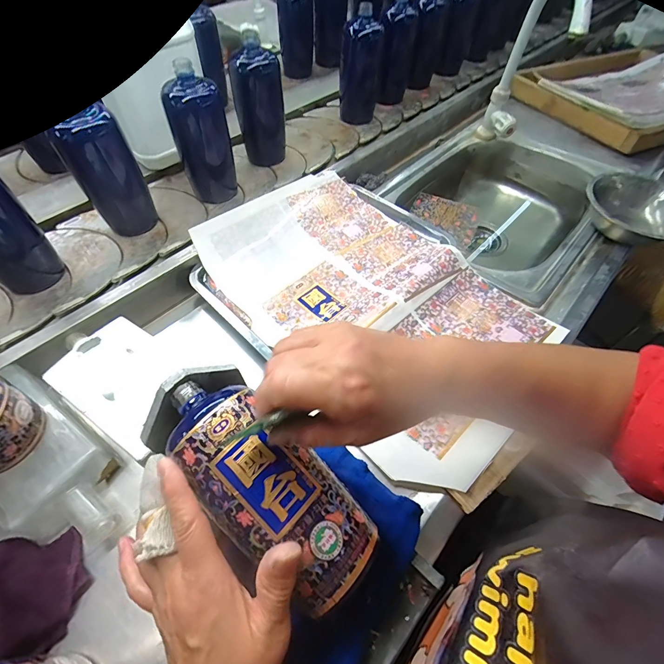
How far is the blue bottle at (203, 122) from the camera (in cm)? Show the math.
Endpoints: (177, 58), (225, 202)
True size: about 23.6 cm
Apparent size = sqrt((225 - 177)^2 + (202 - 58)^2) = 152 px
Focal length: about 350 px
Distance from the camera = focal length * true size / apparent size = 350 * 23.6 / 152 = 54.3 cm
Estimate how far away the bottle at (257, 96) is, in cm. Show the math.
Endpoints: (250, 26), (264, 167)
True size: about 24.6 cm
Apparent size = sqrt((264 - 250)^2 + (167 - 26)^2) = 142 px
Distance from the camera = focal length * true size / apparent size = 350 * 24.6 / 142 = 60.6 cm
